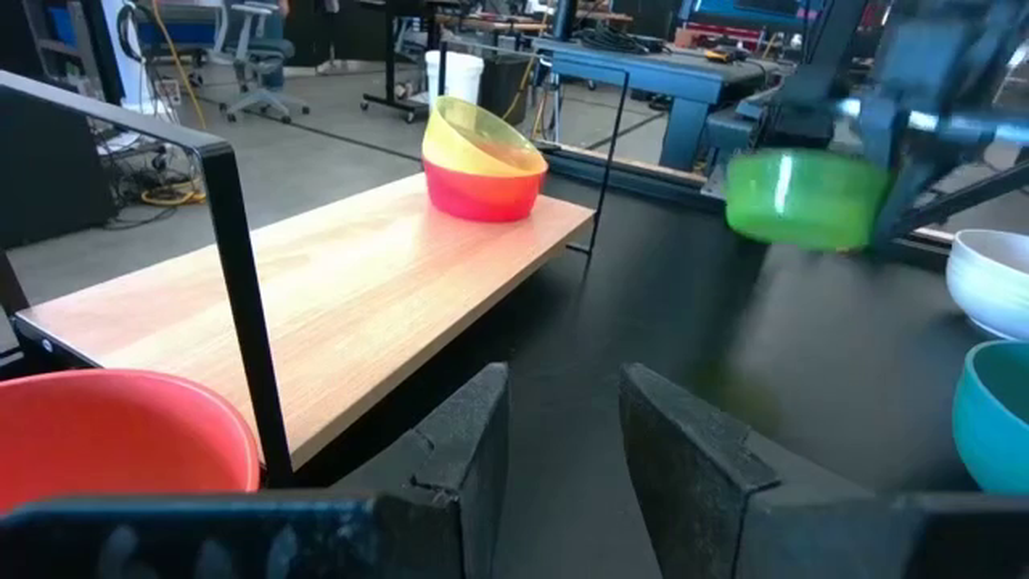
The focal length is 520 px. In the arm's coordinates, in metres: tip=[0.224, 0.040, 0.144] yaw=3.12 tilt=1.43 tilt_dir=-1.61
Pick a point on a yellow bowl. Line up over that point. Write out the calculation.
Yellow bowl: at (479, 137)
Going straight down, the gripper lands: below the picture
Offset right in the picture ≈ -0.045 m
Offset up in the picture ≈ 0.398 m
Picture right, in the arm's axes = (cos(yaw), sin(yaw)) = (cos(3.12), sin(3.12)) = (-1.000, 0.022)
Picture up, in the arm's axes = (-sin(yaw), cos(yaw)) = (-0.022, -1.000)
Move = offset right × picture right + offset up × picture up = -0.045 × (-1.000, 0.022) + 0.398 × (-0.022, -1.000) = (0.036, -0.399) m
Target = tip + move = (0.224, 0.040) + (0.036, -0.399) = (0.260, -0.359) m
Distance to move = √(0.036² + (-0.399)²) = 0.401 m
Lined up before the move (within 0.02 m)? 0.401 ≥ 0.02, so no
